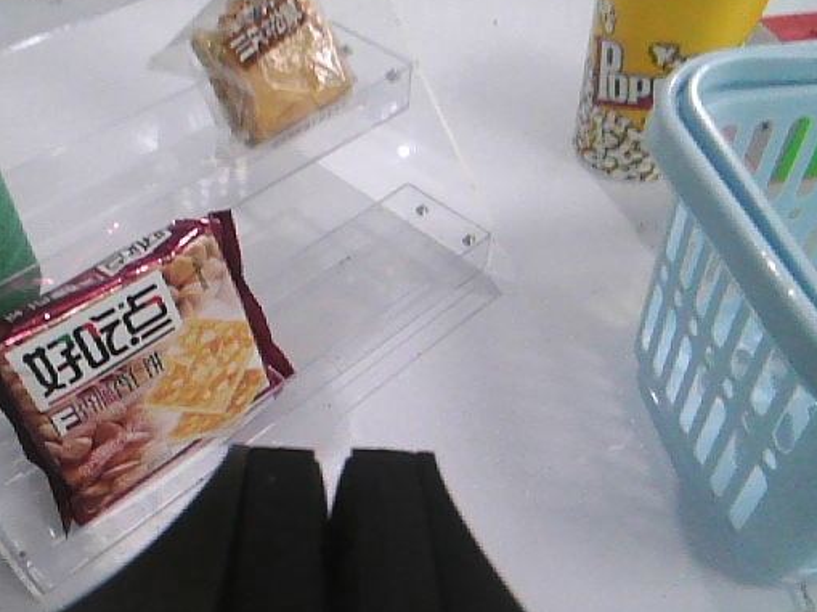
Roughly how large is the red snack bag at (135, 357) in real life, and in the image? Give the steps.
Actual size ≈ 13.5 cm
Opposite edges: (17, 436), (245, 285)
Apparent size = √((245 − 17)² + (436 − 285)²) = 273 px
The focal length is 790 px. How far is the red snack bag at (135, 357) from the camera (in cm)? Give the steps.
Depth = focal length × actual size ÷ apparent size = 790 × 13.5 ÷ 273 = 39.1 cm
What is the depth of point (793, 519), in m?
0.34
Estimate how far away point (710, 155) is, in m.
0.33
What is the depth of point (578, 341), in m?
0.50
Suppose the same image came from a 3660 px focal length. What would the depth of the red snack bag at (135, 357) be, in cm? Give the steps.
Depth = focal length × actual size ÷ apparent size = 3660 × 13.5 ÷ 273 = 181.0 cm
